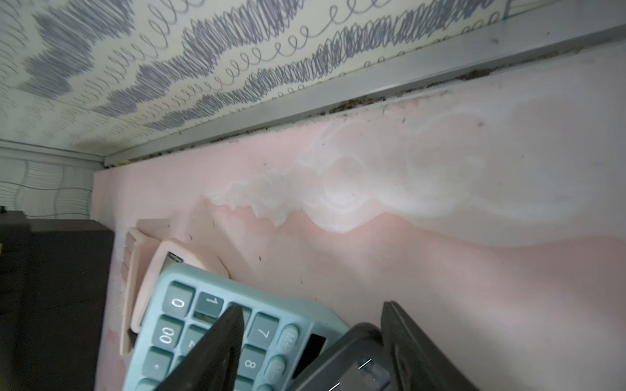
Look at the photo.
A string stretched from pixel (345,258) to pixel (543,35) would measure 15.5 cm.
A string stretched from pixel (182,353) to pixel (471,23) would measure 25.2 cm.
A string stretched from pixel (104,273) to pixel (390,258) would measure 52.7 cm.
